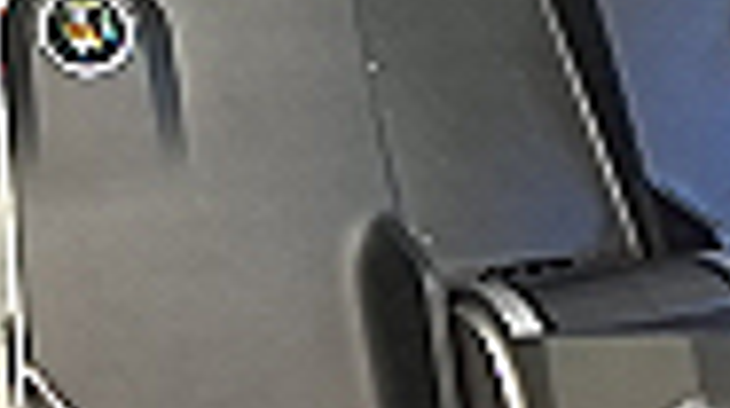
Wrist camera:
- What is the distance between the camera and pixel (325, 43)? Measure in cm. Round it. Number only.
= 47
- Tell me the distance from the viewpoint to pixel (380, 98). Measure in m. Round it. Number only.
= 0.52
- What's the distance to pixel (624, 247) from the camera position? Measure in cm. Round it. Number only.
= 53
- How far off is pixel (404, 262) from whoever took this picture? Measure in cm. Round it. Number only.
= 42
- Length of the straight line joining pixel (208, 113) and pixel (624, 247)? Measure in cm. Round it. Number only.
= 31
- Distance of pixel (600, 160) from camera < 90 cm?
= Yes
